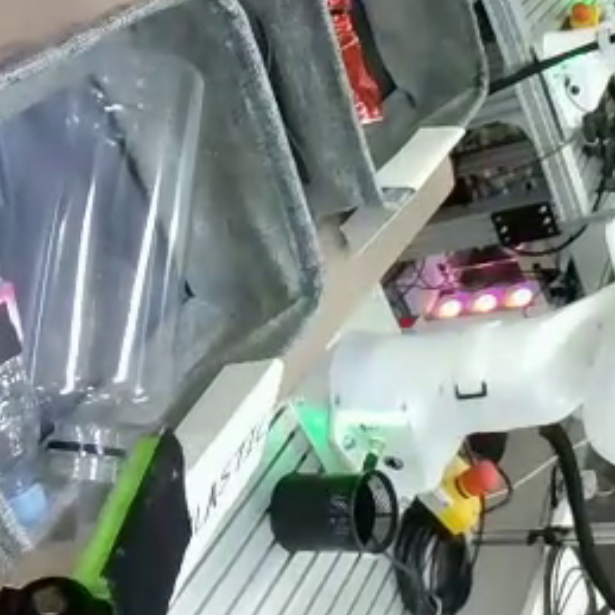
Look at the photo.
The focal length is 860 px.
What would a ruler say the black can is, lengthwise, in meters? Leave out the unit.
0.126

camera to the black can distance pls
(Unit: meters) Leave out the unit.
0.820

